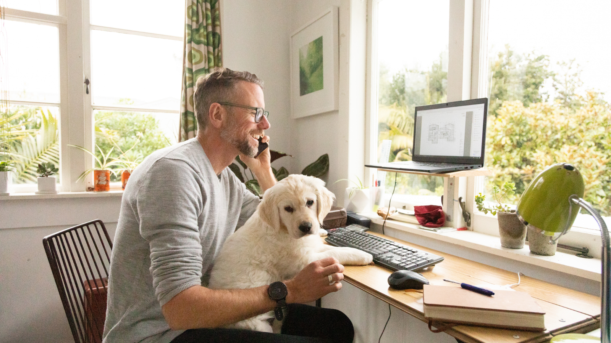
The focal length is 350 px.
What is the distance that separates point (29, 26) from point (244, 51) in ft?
5.13

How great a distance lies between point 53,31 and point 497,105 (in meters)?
3.01

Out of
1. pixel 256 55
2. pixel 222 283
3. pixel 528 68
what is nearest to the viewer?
pixel 222 283

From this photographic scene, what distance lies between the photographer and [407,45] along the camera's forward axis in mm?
2238

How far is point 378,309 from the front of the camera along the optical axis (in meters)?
2.04

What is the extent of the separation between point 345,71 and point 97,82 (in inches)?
75.6

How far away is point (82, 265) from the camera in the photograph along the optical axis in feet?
5.17

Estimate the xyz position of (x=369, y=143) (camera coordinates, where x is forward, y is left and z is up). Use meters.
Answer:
(2.49, -0.46, 0.20)

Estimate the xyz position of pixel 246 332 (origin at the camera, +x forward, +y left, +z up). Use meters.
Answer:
(1.10, 0.19, -0.51)

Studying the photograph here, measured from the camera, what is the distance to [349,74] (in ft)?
7.94

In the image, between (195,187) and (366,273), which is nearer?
(195,187)

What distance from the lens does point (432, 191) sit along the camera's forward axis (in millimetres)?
2074

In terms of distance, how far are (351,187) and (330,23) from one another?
122 cm

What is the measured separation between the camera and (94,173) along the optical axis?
261cm

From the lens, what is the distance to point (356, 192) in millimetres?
2275

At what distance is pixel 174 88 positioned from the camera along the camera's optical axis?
2992 millimetres

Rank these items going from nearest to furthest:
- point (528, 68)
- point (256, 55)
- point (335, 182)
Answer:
point (528, 68) < point (335, 182) < point (256, 55)

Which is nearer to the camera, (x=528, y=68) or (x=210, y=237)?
(x=210, y=237)

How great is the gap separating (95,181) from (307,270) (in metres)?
2.14

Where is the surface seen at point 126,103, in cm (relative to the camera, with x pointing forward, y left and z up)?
(280, 144, 55)

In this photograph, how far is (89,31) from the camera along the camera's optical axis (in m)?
2.62

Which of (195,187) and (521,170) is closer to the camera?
(195,187)

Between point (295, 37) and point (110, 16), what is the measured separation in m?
1.49
